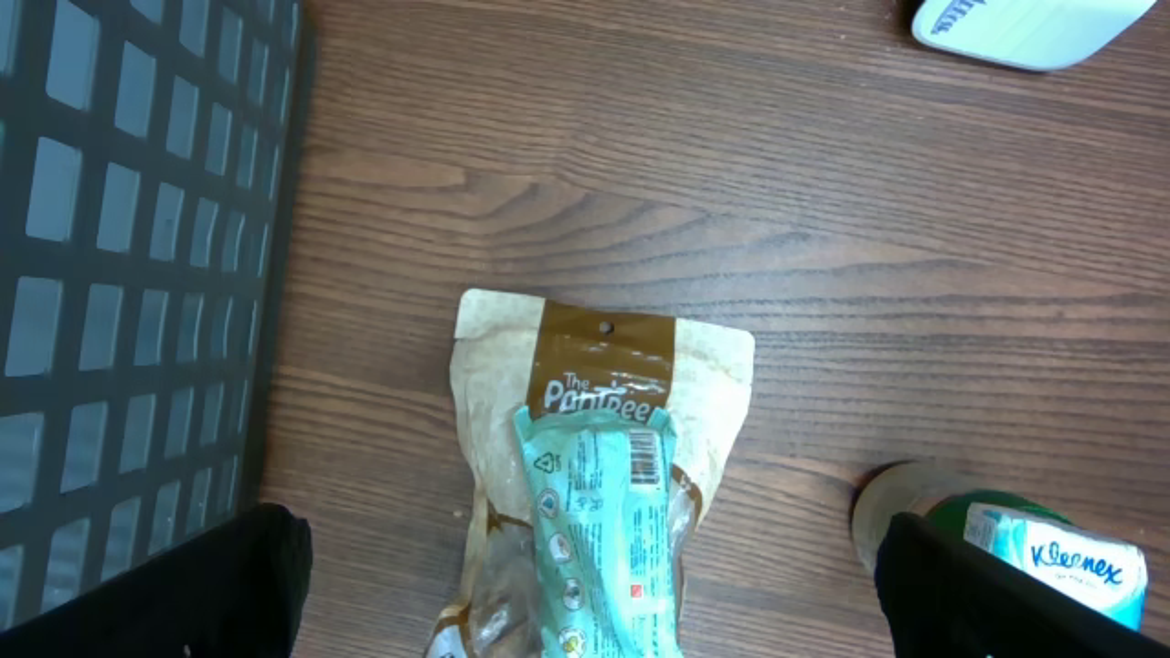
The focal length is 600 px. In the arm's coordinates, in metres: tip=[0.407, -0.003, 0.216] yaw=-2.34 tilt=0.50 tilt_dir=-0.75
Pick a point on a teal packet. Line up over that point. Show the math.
Teal packet: pixel (598, 457)
Spot straight below the gripper: (587, 418)
Offset right in the picture ≈ 0.005 m
Offset up in the picture ≈ -0.016 m
Picture right, in the arm's axes = (cos(yaw), sin(yaw)) = (cos(-2.34), sin(-2.34)) = (-0.696, -0.718)
Picture up, in the arm's axes = (-sin(yaw), cos(yaw)) = (0.718, -0.696)
Move = offset right × picture right + offset up × picture up = 0.005 × (-0.696, -0.718) + (-0.016) × (0.718, -0.696) = (-0.015, 0.008) m
Goal = tip + move = (0.407, -0.003) + (-0.015, 0.008) = (0.392, 0.005) m
Distance to move = √((-0.015)² + 0.008²) = 0.017 m
Lined up before moving (within 0.02 m)? 0.017 < 0.02, so yes
